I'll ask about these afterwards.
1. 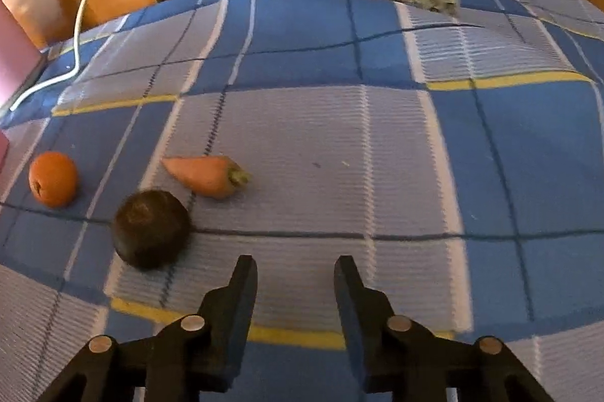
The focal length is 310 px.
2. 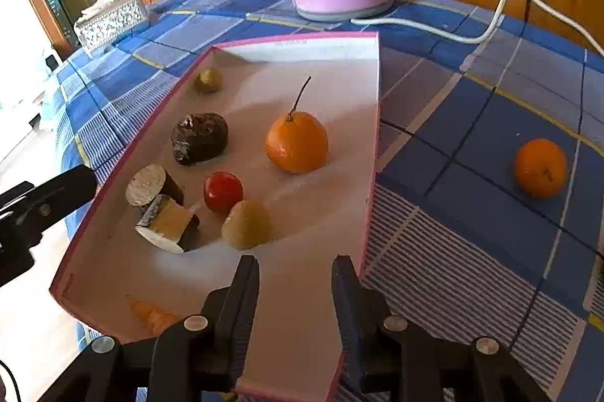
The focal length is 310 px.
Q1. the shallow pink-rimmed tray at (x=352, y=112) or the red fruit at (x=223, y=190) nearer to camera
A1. the red fruit

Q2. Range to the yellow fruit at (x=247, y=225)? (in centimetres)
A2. about 16.5 cm

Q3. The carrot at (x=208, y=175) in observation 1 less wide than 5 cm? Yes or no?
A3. yes

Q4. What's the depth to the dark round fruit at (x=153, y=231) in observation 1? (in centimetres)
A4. about 13.5 cm

